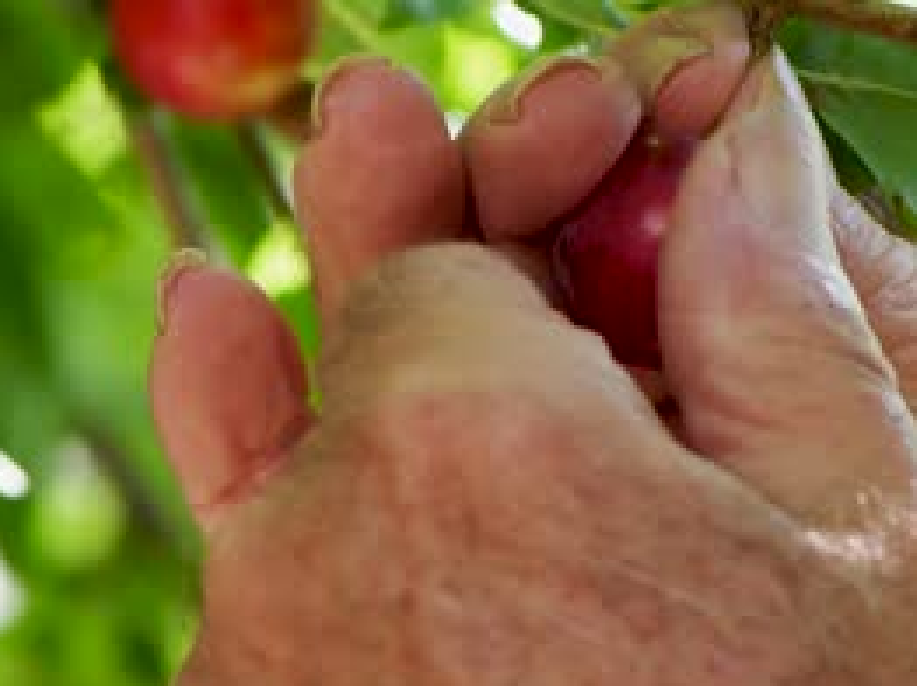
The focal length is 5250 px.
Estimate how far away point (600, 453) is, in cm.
64.0
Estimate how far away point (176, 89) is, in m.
0.942
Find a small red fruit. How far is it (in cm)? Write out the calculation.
Pixel: (624, 246)
Opposite edges: (603, 337), (649, 134)
Apparent size = sqrt((649 - 603)^2 + (337 - 134)^2) = 208 px
Physical size ≈ 2.8 cm
Distance from the camera = focal length * physical size / apparent size = 5250 * 2.8 / 208 = 70.7 cm
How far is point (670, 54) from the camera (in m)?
0.716
